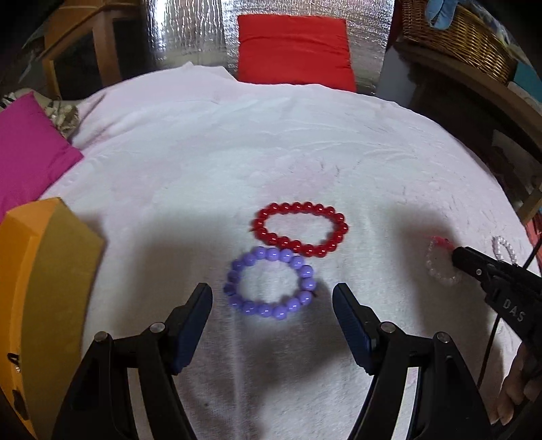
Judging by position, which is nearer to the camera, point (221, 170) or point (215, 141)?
point (221, 170)

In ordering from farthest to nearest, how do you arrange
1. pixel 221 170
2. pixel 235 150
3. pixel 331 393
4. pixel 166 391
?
pixel 235 150 > pixel 221 170 > pixel 331 393 > pixel 166 391

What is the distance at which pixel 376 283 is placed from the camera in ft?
0.431

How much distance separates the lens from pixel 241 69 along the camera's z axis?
50.3 centimetres

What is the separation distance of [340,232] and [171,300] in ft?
0.434

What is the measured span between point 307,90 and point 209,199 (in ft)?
1.288

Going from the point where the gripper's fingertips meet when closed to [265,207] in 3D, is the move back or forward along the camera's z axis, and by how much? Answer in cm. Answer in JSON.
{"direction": "forward", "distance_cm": 4.0}

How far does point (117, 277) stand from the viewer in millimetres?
130

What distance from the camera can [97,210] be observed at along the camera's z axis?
17.2cm

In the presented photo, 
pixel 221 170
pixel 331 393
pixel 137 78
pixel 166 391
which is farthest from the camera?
pixel 137 78

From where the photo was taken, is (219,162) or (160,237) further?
(219,162)

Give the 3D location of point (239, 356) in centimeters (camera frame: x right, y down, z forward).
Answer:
(-1.8, 7.3, 10.5)

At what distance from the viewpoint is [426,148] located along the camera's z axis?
0.275 metres

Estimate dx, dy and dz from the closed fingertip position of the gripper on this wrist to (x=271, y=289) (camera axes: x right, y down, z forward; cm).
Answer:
(0.1, 0.3, 0.1)

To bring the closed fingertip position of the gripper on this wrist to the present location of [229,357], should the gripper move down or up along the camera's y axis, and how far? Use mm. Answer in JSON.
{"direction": "down", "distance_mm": 39}

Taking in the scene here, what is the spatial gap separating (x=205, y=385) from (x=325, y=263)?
0.372 ft

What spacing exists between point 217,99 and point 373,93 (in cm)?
76.1

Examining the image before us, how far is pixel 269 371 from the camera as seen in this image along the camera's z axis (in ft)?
0.330

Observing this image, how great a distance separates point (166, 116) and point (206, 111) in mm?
93

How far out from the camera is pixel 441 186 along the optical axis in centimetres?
20.7

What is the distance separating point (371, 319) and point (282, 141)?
21.6 centimetres

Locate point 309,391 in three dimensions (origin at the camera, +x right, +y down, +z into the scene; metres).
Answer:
(0.022, 0.092, 0.092)

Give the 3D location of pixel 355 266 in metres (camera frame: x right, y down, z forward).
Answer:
(0.061, 0.024, 0.139)

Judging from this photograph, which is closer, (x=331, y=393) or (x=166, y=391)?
(x=166, y=391)

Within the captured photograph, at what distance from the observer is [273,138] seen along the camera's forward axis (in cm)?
23.8

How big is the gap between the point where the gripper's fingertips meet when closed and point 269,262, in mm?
18

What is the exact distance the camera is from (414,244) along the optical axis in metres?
0.151
